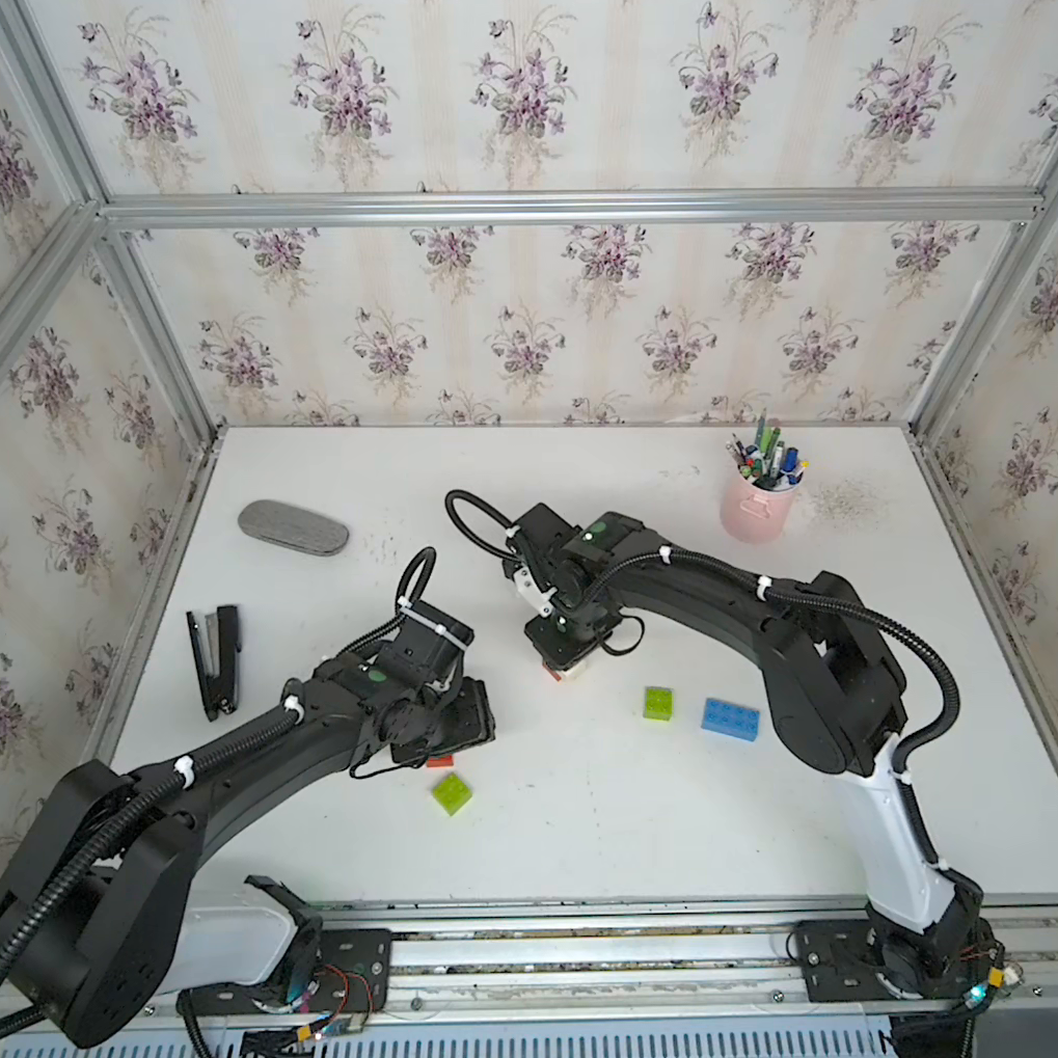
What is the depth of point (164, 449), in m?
1.144
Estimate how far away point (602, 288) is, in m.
1.087
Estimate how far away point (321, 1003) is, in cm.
72.0
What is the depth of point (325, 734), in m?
0.554
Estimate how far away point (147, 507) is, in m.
1.101
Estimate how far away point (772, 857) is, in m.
0.823
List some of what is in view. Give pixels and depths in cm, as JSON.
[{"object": "blue lego brick", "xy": [719, 715], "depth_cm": 89.7}, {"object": "lime green lego brick", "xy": [452, 793], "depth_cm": 84.0}, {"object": "pens in cup", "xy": [767, 464], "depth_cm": 105.8}, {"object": "grey oval eraser", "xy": [289, 524], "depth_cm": 104.6}, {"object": "black stapler", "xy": [217, 633], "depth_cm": 95.2}]
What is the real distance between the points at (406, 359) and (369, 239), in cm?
19.6
